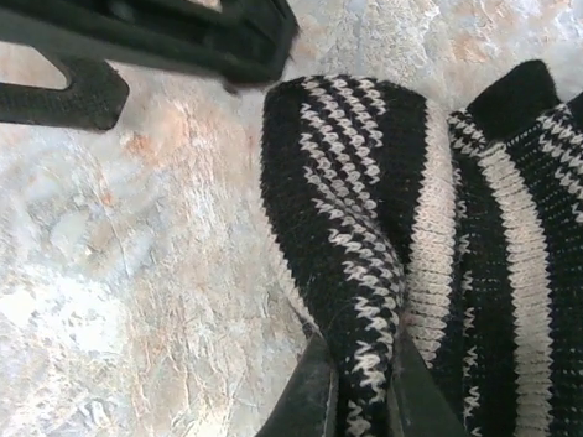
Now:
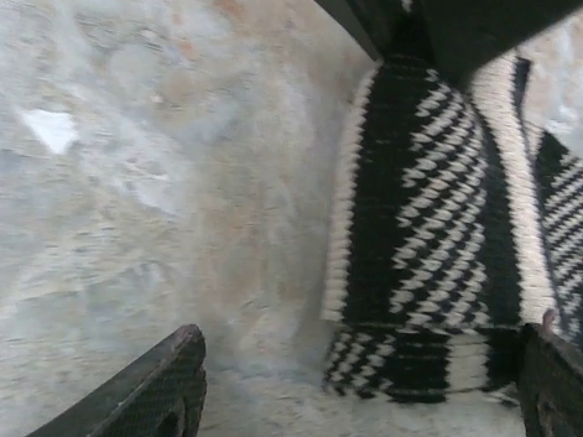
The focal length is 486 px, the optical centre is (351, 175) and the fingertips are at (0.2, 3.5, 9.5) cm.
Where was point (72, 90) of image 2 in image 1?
[27, 271]
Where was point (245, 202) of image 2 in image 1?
[166, 321]
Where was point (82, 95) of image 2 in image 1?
[34, 272]
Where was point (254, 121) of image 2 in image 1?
[168, 241]
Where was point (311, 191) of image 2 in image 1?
[228, 290]
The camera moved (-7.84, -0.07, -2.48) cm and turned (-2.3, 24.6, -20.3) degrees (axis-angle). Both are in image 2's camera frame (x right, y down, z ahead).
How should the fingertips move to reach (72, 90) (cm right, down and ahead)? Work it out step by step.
In image 1: (27, 271)
Lens distortion: small
Corrected for the turn = (27, 271) rotated by (2.3, -24.6, 20.3) degrees = (-452, 62)
Shift in x = -452 - 72 = -524 px
Pixels from centre = -452 - 351 = -803 px
Depth = (focal length * move right - pixels from centre * move ahead) / shift = (486 * (-7.84) - (-803) * (-2.48)) / (-524) = (-3810.24 - 1991.44) / (-524) = -5801.68 / (-524) = 11.1 cm
Right of the camera = (x - centre x) * depth / focal length = (72 - 351) * 11.1 / 486 = -6.4 cm
Down from the camera = (y - centre y) * depth / focal length = (90 - 175) * 11.1 / 486 = -1.9 cm
Offset = (right, down, depth) - fingertips = (-6.4, -1.9, 11.1) - (0.2, 3.5, 9.5) = (-6.6, -5.4, 1.6) cm
Between the fingers? no
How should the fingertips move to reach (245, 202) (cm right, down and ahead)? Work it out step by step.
In image 1: (166, 321)
Lens distortion: small
Corrected for the turn = (166, 321) rotated by (2.3, -24.6, 20.3) degrees = (-192, 204)
Shift in x = -192 - 245 = -437 px
Pixels from centre = -192 - 351 = -543 px
Depth = (focal length * move right - pixels from centre * move ahead) / shift = (486 * (-7.84) - (-543) * (-2.48)) / (-437) = (-3810.24 - 1346.64) / (-437) = -5156.88 / (-437) = 11.8 cm
Right of the camera = (x - centre x) * depth / focal length = (245 - 351) * 11.8 / 486 = -2.6 cm
Down from the camera = (y - centre y) * depth / focal length = (202 - 175) * 11.8 / 486 = 0.7 cm
Offset = (right, down, depth) - fingertips = (-2.6, 0.7, 11.8) - (0.2, 3.5, 9.5) = (-2.8, -2.8, 2.3) cm
Between the fingers? no
